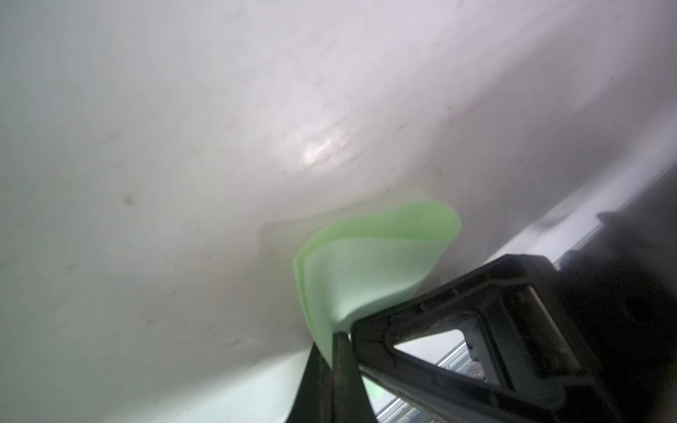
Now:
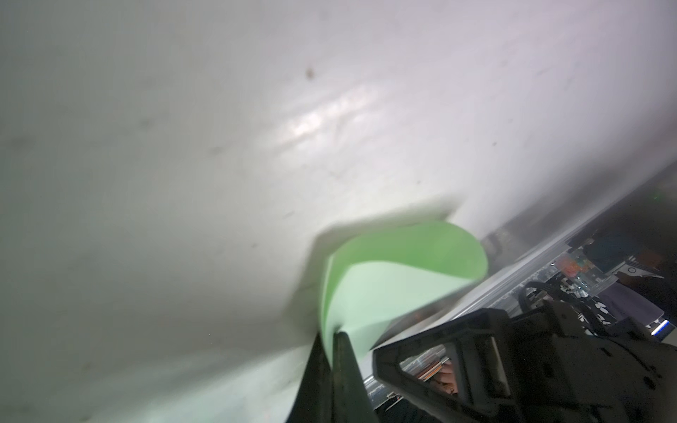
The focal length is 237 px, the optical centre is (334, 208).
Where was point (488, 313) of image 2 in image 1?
moved
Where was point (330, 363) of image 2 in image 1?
on the gripper
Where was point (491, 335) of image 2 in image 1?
moved
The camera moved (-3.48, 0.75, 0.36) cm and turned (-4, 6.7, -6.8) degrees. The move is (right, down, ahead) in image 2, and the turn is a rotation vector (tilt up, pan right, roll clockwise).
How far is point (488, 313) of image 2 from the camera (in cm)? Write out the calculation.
In image 1: it moved, so can't triangulate
Depth ≈ 16.6 cm
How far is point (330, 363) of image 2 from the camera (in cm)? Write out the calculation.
In image 1: it moves with the camera, so can't triangulate
Depth ≈ 7.6 cm
